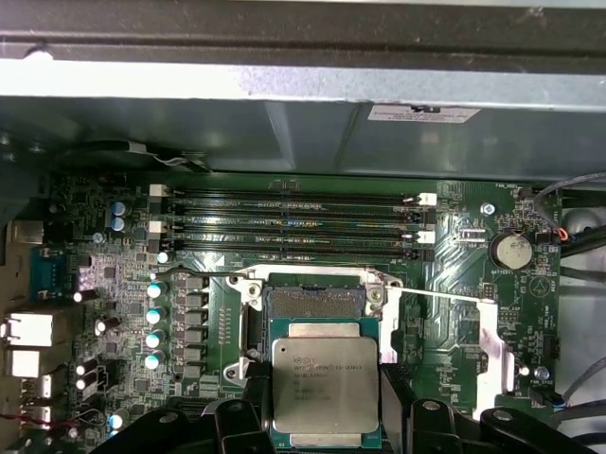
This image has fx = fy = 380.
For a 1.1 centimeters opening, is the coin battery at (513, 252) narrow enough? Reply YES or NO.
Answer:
NO
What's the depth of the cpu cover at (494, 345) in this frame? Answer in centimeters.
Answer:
16.8 centimeters
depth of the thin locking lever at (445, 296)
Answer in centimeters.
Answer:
21.8 centimeters
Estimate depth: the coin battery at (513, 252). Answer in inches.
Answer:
8.3 inches
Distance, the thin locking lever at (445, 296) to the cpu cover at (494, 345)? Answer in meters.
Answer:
0.052 meters
